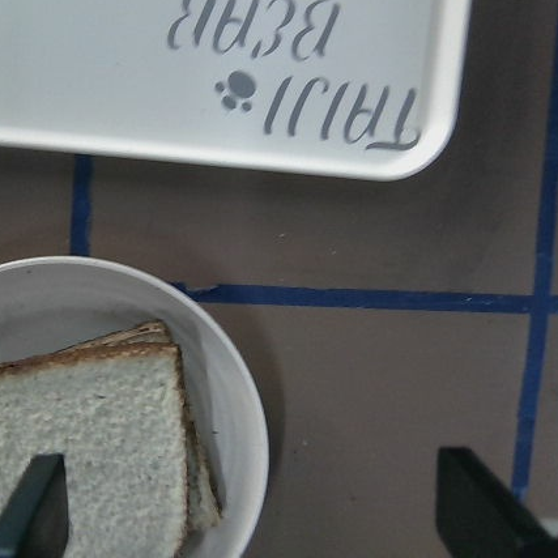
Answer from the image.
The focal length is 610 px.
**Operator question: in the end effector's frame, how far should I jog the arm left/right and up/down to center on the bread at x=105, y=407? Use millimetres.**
left by 58 mm, down by 32 mm

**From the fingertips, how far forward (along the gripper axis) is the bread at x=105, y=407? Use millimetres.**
about 122 mm

